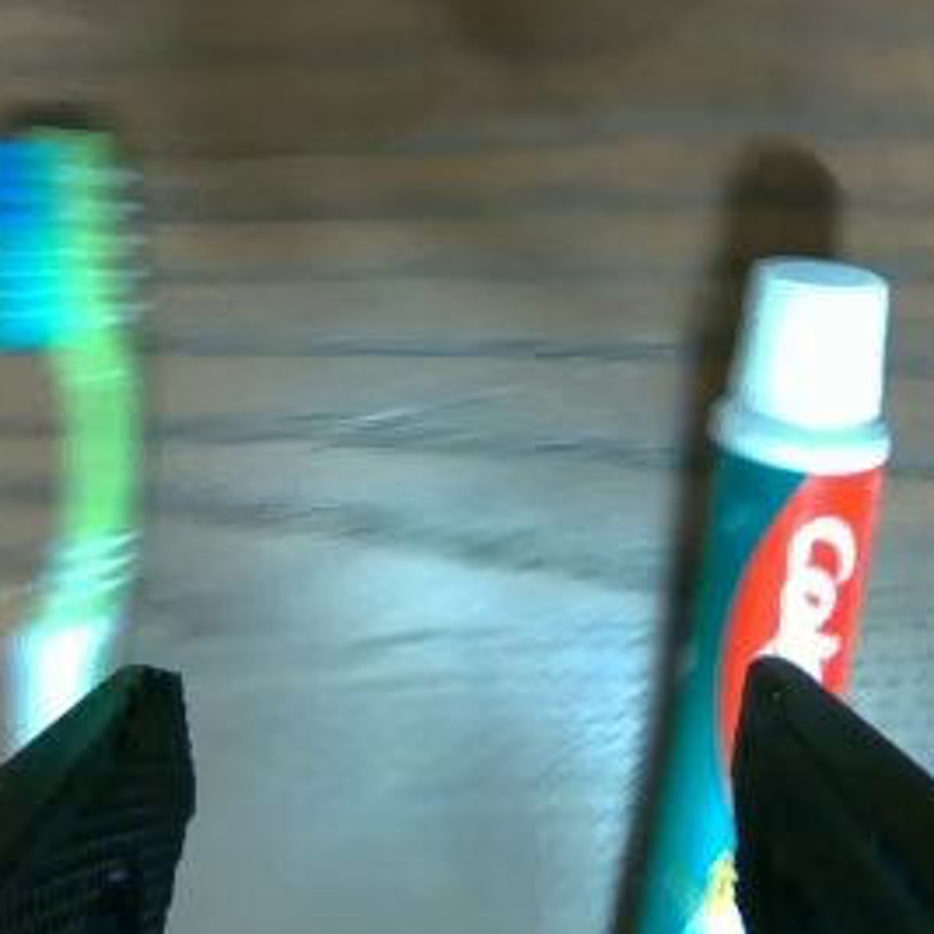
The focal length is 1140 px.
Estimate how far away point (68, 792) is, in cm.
7.0
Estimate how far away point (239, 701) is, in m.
0.177
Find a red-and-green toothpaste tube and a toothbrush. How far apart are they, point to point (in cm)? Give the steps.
Red-and-green toothpaste tube: pixel (799, 435), depth ≈ 14.1 cm
Toothbrush: pixel (40, 180), depth ≈ 15.4 cm
Difference across the image ≈ 10.4 cm
Depth difference = 15.4 - 14.1 = 1.3 cm
Straight-line distance = √(difference across the image² + depth difference²) = √(10.4² + 1.3²) = 10.5 cm
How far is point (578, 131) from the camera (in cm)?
15.6
